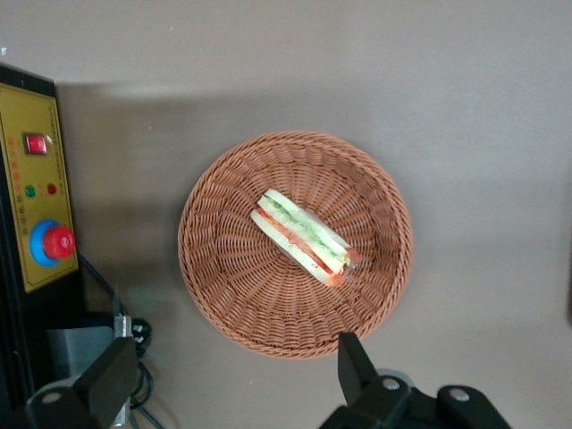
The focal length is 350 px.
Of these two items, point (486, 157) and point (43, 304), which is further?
point (486, 157)

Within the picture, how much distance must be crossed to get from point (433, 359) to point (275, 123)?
41.2 centimetres

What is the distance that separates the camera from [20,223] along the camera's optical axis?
1.266 feet

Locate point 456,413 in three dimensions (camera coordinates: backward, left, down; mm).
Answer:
(-91, -44, 52)

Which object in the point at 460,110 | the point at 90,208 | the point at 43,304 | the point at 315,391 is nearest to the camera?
the point at 43,304

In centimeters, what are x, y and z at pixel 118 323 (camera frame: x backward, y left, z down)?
(-43.4, 21.4, 13.2)

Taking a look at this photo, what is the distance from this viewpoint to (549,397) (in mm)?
517

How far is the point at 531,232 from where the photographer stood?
1.573 feet

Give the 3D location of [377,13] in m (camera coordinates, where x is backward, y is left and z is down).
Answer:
(-0.441, -0.114, -0.263)

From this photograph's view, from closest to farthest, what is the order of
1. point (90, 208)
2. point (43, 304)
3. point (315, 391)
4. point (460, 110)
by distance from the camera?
point (43, 304) < point (460, 110) < point (90, 208) < point (315, 391)

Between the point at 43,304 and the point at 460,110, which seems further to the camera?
the point at 460,110

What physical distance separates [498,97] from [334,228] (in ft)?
0.901

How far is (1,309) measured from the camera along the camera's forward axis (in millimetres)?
375

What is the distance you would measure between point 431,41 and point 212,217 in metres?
0.367

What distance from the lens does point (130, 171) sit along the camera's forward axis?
1.580 feet

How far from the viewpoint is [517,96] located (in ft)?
1.483

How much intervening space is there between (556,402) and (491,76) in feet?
1.590

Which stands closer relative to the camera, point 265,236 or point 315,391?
point 265,236

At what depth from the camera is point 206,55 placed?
0.455 meters

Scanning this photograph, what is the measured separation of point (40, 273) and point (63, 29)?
318 mm

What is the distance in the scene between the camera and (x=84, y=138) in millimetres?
477

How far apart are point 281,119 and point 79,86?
0.910 ft

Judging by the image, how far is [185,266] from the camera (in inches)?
17.68
